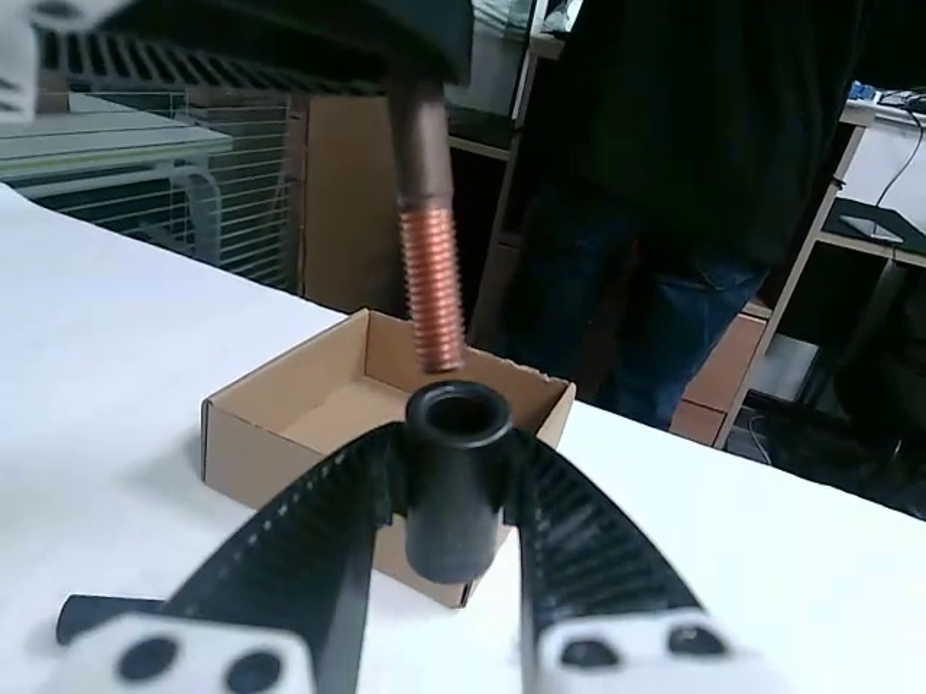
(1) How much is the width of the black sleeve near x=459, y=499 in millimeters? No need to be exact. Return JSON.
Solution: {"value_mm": 19}
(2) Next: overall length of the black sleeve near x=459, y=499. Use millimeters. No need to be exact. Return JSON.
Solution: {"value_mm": 44}
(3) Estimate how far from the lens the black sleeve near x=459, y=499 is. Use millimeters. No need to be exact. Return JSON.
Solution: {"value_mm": 126}
